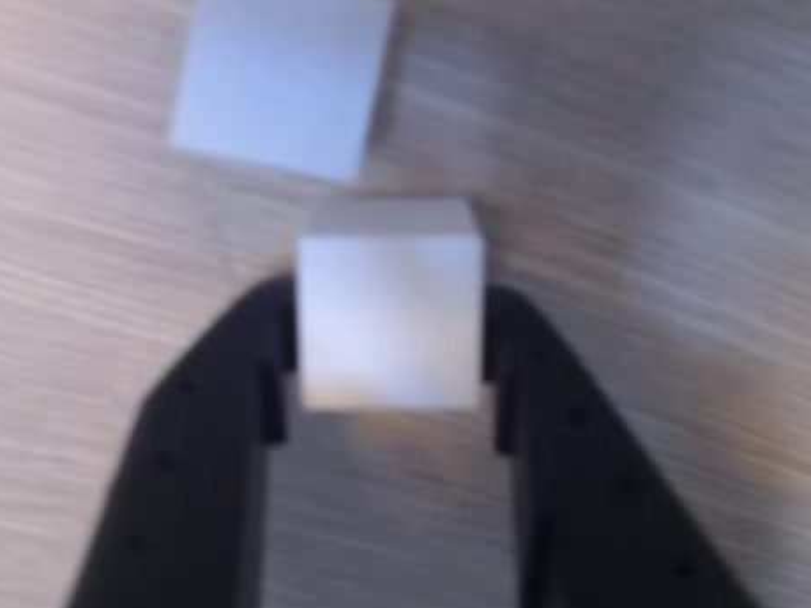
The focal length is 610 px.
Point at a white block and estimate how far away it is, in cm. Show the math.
Pixel: (389, 269)
Edges: (297, 304), (481, 304)
Size in pixels = 481 - 297 = 184 px
True size ≈ 3.3 cm
Distance from the camera = focal length * true size / size in pixels = 610 * 3.3 / 184 = 10.9 cm
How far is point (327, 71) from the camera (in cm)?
11.3
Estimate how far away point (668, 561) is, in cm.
7.4
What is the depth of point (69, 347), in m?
0.126
